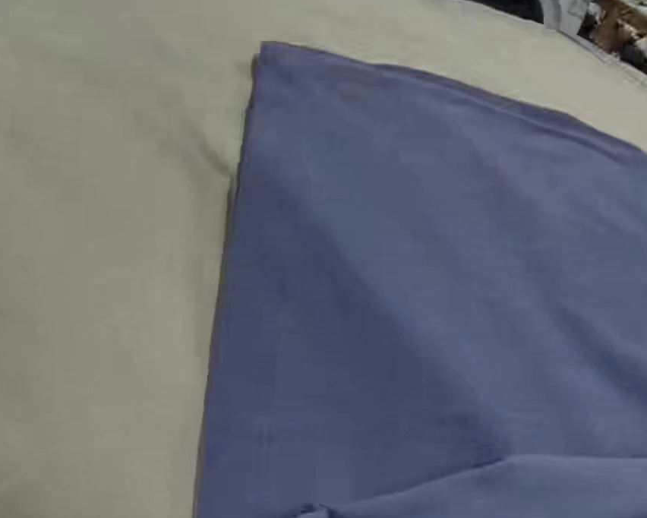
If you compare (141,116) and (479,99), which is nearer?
(141,116)

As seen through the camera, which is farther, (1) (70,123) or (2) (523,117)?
(2) (523,117)

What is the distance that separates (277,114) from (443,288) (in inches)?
5.48

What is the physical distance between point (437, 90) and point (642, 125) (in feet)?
1.212

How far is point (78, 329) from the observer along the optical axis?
137 millimetres

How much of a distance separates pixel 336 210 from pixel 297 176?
1.09 inches

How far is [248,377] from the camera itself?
0.145 m

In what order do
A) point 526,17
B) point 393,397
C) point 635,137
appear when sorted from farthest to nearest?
point 526,17
point 635,137
point 393,397

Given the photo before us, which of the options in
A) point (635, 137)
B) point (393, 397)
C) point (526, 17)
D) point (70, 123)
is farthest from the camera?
point (526, 17)

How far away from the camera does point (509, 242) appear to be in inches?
8.42

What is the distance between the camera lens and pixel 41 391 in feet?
0.405

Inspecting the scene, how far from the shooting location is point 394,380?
15.3 cm

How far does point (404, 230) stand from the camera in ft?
0.660

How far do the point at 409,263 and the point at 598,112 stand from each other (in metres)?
0.414

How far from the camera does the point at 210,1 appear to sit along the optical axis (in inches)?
17.03

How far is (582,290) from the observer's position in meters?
0.204

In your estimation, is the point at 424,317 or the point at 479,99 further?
the point at 479,99

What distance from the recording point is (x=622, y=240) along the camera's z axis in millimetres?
248

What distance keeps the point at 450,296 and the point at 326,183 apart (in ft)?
0.263

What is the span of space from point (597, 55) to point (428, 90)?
29.45 inches

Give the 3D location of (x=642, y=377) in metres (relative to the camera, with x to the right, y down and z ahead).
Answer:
(0.153, 0.047, 0.165)

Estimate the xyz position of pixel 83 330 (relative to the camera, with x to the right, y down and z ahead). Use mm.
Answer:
(-85, 22, 137)

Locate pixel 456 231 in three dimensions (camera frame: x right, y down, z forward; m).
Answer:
(0.065, -0.015, 0.209)
